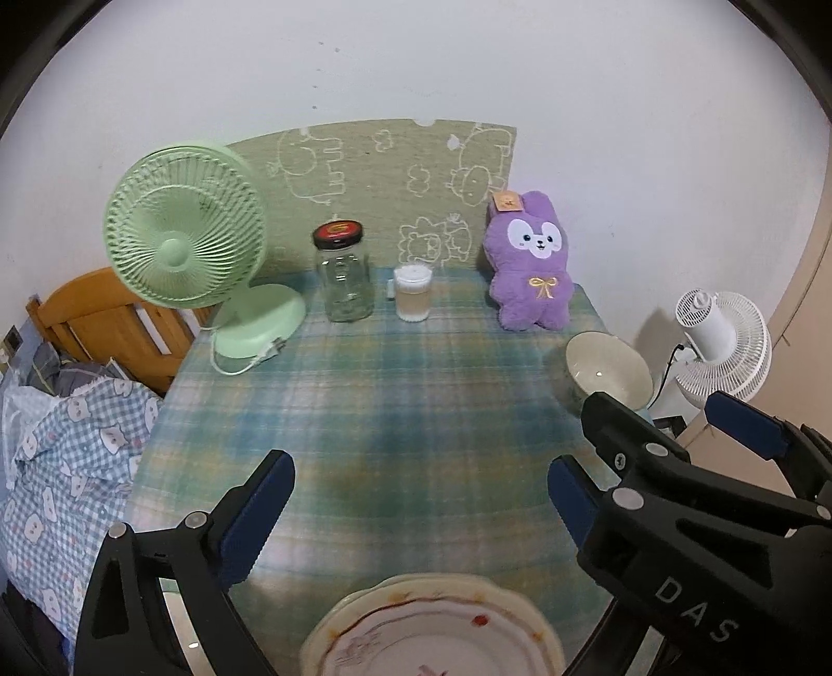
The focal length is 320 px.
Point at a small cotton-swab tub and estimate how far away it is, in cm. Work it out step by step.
Pixel: (414, 294)
Opposite edges: (407, 320), (411, 264)
Size in the image = √((411 − 407)² + (320 − 264)²) = 56 px
Real size ≈ 8.3 cm
Distance from the camera = focal length × real size ÷ size in the image = 320 × 8.3 ÷ 56 = 47.4 cm
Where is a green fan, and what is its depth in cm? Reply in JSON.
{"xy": [193, 250], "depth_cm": 25.3}
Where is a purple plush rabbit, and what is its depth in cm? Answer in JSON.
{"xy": [531, 265], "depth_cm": 41.9}
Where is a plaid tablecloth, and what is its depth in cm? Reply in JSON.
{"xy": [416, 395], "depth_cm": 38.4}
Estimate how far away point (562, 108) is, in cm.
33.4
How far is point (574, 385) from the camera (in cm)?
31.8
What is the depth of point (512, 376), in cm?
40.4
